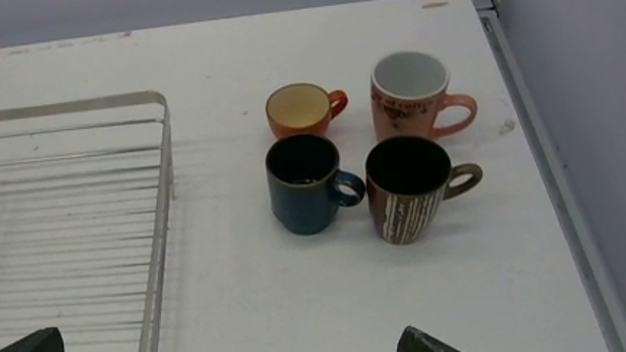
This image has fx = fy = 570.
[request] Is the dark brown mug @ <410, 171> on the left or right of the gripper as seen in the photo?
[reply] right
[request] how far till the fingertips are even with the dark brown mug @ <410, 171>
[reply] 28.9 cm
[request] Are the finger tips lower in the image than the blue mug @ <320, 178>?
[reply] yes
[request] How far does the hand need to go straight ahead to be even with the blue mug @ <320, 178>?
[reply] 30.3 cm
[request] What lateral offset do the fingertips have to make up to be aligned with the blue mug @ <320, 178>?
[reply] 8.4 cm right
